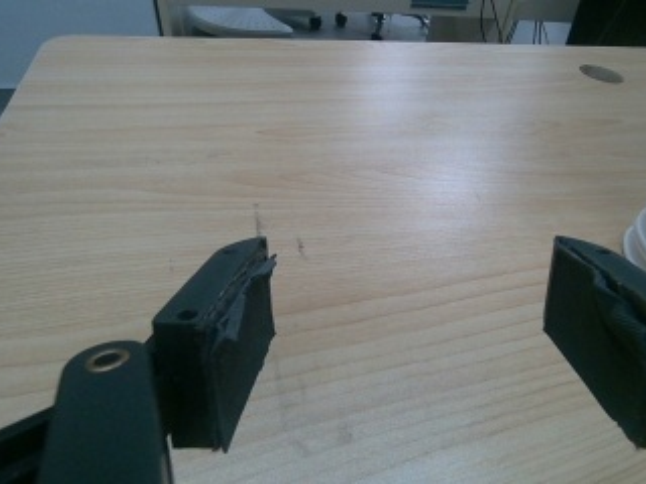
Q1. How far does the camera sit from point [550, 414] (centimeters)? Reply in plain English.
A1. The depth at point [550, 414] is 17.0 cm.

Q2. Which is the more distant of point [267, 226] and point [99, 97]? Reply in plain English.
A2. Of point [267, 226] and point [99, 97], the one sitting further away is point [99, 97].

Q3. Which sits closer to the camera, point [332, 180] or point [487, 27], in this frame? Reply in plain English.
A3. Between point [332, 180] and point [487, 27], the lens is nearest to point [332, 180].

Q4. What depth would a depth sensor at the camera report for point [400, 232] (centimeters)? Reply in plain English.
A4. The distance between the lens and point [400, 232] is 24.7 cm.

